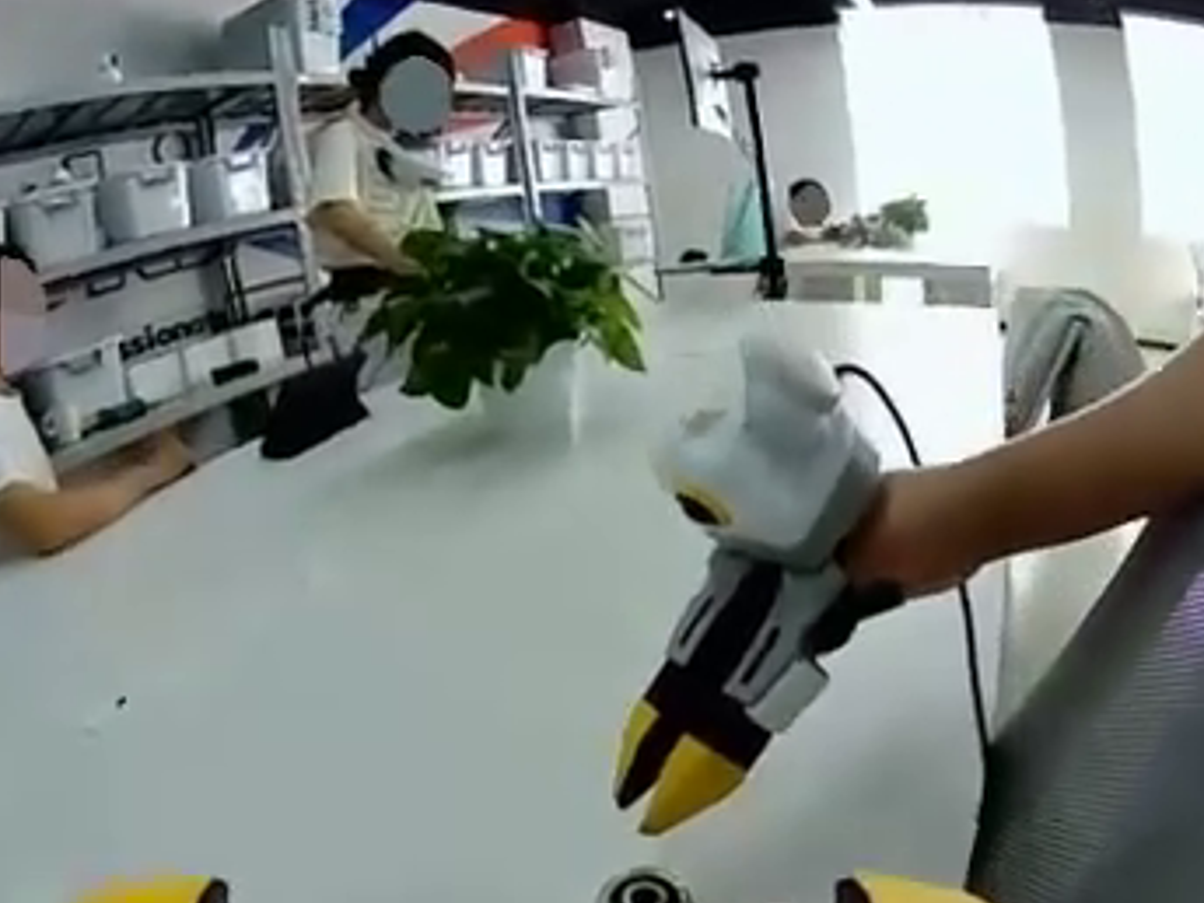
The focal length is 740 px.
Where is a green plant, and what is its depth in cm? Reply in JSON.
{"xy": [498, 295], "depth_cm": 87.6}
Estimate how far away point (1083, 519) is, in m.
0.276
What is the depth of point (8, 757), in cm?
46.9
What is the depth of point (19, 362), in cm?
208.3
